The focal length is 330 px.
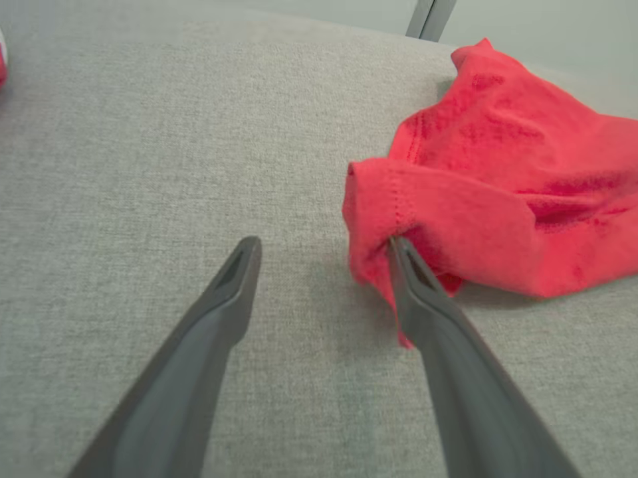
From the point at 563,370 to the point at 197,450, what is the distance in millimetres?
157

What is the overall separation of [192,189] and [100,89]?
10.1 cm

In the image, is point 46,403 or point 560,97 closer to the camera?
point 46,403

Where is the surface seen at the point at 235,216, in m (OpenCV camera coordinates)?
(-0.039, -0.011, 0.151)

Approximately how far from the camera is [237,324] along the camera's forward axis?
8.3 cm

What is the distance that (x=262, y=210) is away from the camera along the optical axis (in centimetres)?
15.6

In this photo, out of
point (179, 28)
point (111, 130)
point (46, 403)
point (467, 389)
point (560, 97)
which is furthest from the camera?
point (179, 28)

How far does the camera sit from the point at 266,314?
0.428ft

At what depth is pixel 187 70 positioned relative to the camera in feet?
0.695

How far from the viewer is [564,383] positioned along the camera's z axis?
142 mm

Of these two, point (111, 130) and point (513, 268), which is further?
point (111, 130)

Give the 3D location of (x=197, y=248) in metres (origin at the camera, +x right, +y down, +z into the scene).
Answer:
(-0.053, 0.004, 0.139)

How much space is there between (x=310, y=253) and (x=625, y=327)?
165 mm

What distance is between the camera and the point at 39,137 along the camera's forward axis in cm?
15.7

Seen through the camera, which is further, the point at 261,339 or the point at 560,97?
the point at 560,97

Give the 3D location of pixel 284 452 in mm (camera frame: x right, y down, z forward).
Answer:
(-12, 72, 109)

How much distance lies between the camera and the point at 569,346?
5.94 inches

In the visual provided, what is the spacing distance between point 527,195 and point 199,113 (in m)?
0.184

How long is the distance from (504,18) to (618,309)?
680mm

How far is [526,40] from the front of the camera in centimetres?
65.1

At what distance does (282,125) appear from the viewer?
0.195 metres

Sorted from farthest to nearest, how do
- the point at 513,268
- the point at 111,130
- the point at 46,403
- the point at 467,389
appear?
the point at 111,130, the point at 513,268, the point at 46,403, the point at 467,389

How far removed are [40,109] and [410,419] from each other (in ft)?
0.782
